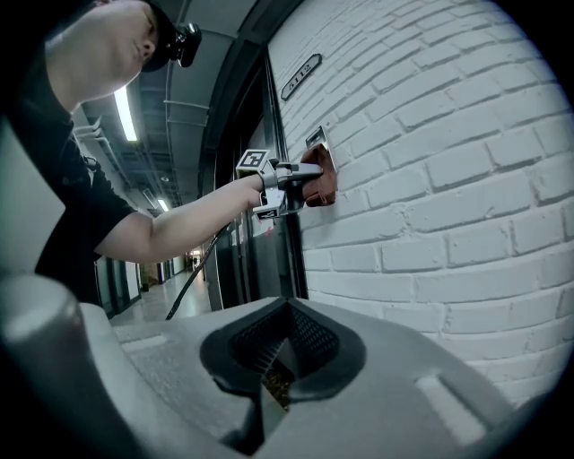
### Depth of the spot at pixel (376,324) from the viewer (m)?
0.065 m

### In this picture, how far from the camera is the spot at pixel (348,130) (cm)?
28.3 cm

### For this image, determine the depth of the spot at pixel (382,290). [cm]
23.3 cm

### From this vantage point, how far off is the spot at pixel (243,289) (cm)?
141.5 cm

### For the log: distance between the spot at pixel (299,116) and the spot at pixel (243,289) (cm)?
158.7 cm

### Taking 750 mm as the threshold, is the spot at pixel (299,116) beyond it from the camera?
No

